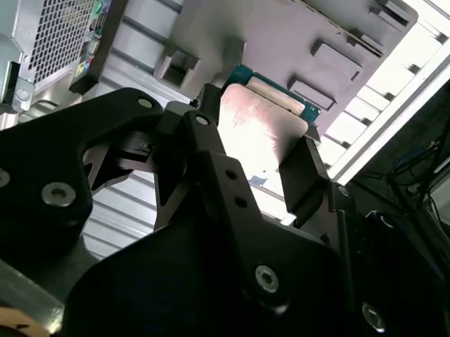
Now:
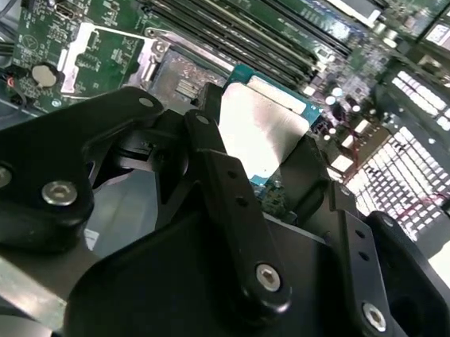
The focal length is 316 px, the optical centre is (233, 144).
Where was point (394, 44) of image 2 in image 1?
out of view
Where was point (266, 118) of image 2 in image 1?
moved
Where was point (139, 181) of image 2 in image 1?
out of view
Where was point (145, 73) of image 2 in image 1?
out of view
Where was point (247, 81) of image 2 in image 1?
moved
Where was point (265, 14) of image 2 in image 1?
out of view
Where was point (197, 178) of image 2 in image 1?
on the gripper
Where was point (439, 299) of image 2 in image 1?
on the gripper
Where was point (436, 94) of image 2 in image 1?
out of view
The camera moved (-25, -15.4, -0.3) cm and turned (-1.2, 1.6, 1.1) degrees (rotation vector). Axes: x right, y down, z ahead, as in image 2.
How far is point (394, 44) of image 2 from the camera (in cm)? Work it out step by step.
Match in image 1: out of view, so can't triangulate
Depth by eye ≈ 19.0 cm
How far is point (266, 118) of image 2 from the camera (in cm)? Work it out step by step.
Match in image 1: it moved, so can't triangulate
Depth by eye ≈ 14.7 cm
